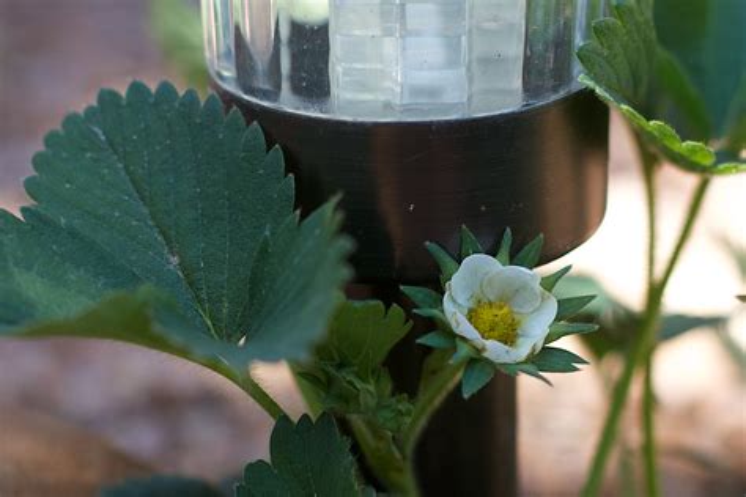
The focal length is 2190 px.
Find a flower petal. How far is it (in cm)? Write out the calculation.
Pixel: (513, 288)
Endpoints: (483, 280), (540, 294)
Span in the image = sqrt((540 - 483)^2 + (294 - 280)^2) = 59 px
Real span: about 1.0 cm
Depth = focal length * real span / span in the image = 2190 * 1.0 / 59 = 37.1 cm
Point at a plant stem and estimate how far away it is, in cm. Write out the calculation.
Pixel: (430, 400)
Endpoints: (402, 449), (465, 357)
Span in the image = sqrt((465 - 402)^2 + (449 - 357)^2) = 112 px
Real span: about 2.0 cm
Depth = focal length * real span / span in the image = 2190 * 2.0 / 112 = 39.1 cm
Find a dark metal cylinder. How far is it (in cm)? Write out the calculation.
Pixel: (450, 180)
Endpoints: (296, 176), (605, 180)
Span in the image = sqrt((605 - 296)^2 + (180 - 176)^2) = 309 px
Real span: about 5.5 cm
Depth = focal length * real span / span in the image = 2190 * 5.5 / 309 = 39.0 cm
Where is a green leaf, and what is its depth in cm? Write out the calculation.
Pixel: (364, 335)
Endpoints: (320, 357), (403, 313)
Span in the image = sqrt((403 - 320)^2 + (357 - 313)^2) = 94 px
Real span: about 1.6 cm
Depth = focal length * real span / span in the image = 2190 * 1.6 / 94 = 37.3 cm
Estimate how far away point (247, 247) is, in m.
0.389
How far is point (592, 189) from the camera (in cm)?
40.9
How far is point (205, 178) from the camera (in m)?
0.393
